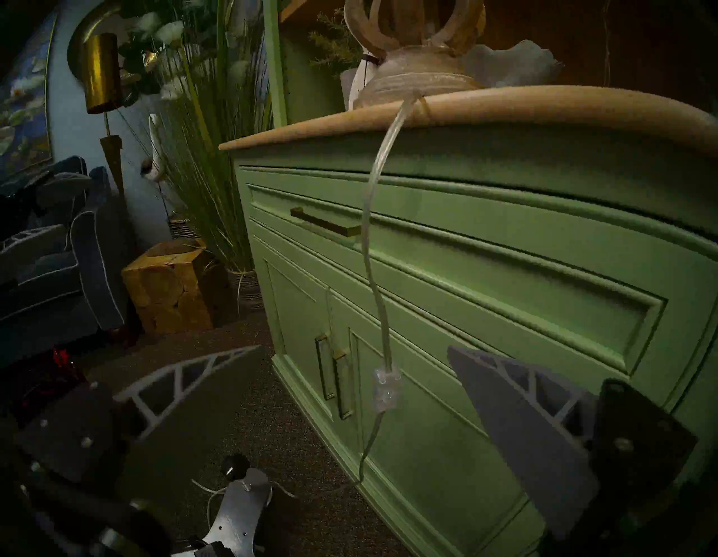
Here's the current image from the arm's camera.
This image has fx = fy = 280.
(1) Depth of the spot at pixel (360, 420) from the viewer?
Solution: 514 mm
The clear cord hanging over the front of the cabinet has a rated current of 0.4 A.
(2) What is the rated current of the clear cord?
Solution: The clear cord is rated for 0.4 A.
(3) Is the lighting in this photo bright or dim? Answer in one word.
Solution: Dim
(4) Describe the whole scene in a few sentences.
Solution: A green cabinet with a wooden top stands in a dim, carpeted room, with a clear cord hanging down its front from a lamp-like object on top. To the left are tall grassy plants with white flowers, a wooden cube and a dark blue armchair. Two grey gripper fingers reach in from the lower part of the view.
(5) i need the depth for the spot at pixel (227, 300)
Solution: 1346 mm
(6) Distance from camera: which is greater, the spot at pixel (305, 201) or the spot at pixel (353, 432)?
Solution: the spot at pixel (353, 432)
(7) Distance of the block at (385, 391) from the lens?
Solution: 254 mm
